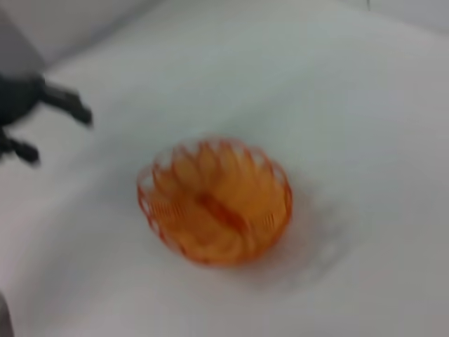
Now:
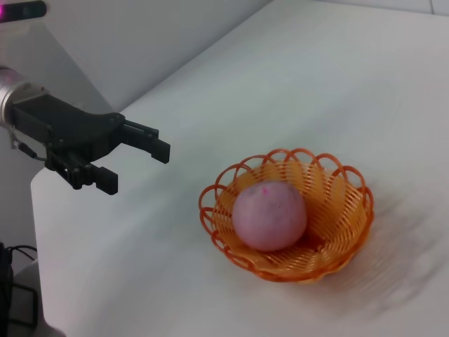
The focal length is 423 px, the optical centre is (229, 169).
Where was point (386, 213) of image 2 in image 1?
[305, 204]
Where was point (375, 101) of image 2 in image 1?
[305, 90]
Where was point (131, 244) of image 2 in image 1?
[69, 216]
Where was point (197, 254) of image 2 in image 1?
[135, 231]
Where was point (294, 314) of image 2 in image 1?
[221, 293]
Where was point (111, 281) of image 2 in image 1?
[50, 252]
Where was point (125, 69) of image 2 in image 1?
[58, 21]
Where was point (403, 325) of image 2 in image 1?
[309, 306]
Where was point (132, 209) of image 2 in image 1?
[69, 179]
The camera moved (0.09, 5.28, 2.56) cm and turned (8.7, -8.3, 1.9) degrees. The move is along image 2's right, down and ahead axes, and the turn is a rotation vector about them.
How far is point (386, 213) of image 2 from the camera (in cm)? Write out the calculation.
Match in image 1: (305, 204)
Lens distortion: small
With the camera's turn undone = (305, 204) rotated by (-8.7, 8.3, -1.9) degrees = (376, 269)
Shift in y = 269 − 213 = 56 px
Pixels from centre = 269 − 169 = 100 px
Depth = (focal length × move down − pixels from centre × move ahead) ÷ shift = (423 × 5.28 − 100 × 2.56) ÷ 56 = (2233.44 − 256) ÷ 56 = 1977.44 ÷ 56 = 35.3 cm
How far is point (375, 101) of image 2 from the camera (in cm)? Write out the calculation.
Match in image 1: (305, 90)
Lens distortion: small
With the camera's turn undone = (305, 90) rotated by (-8.7, 8.3, -1.9) degrees = (367, 150)
Shift in y = 150 − 101 = 49 px
Pixels from centre = 150 − 169 = -19 px
Depth = (focal length × move down − pixels from centre × move ahead) ÷ shift = (423 × 5.28 − (-19) × 2.56) ÷ 49 = (2233.44 − (-48.64)) ÷ 49 = 2282.08 ÷ 49 = 46.6 cm
